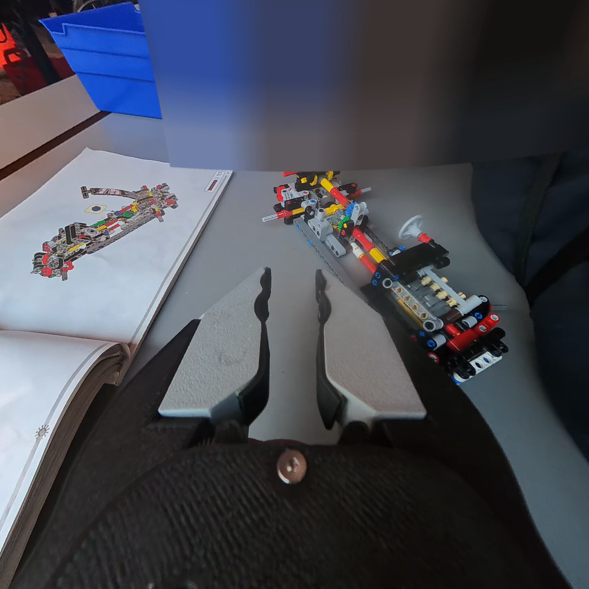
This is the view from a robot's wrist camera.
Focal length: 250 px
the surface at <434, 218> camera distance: 285 millimeters
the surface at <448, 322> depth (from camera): 174 millimeters
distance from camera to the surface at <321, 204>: 256 millimeters
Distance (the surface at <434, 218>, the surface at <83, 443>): 362 millimeters
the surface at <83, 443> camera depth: 143 millimeters
